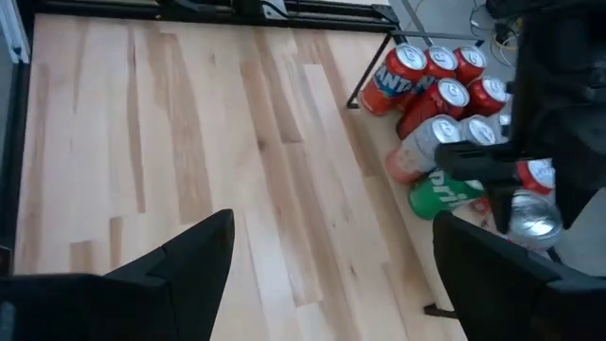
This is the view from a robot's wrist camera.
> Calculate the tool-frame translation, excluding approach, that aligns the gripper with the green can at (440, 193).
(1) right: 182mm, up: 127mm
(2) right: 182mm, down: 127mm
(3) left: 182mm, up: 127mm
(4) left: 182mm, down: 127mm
(2)
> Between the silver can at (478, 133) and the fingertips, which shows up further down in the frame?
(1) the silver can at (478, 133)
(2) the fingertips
(2)
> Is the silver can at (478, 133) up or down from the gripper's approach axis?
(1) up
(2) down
(2)
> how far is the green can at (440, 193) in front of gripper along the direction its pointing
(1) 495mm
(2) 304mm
(2)
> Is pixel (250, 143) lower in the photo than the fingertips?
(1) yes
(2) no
(2)
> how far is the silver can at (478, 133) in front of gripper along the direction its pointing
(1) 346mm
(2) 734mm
(1)
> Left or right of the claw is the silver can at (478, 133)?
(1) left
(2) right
(2)
